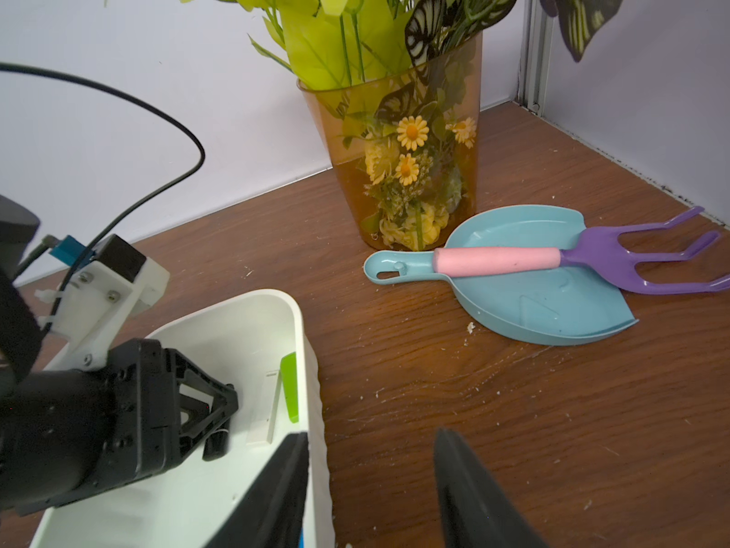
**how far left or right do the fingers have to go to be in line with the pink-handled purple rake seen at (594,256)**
From here, 19 cm right.

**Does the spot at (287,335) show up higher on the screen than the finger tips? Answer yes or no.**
Yes.

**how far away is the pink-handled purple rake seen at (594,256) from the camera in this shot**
About 26 cm.

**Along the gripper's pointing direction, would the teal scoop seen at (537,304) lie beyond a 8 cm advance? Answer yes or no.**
yes

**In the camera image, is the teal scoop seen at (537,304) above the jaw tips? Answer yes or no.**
Yes.

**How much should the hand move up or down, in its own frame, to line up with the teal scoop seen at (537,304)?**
Shift 5 cm down.

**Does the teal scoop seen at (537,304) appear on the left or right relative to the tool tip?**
That's right.

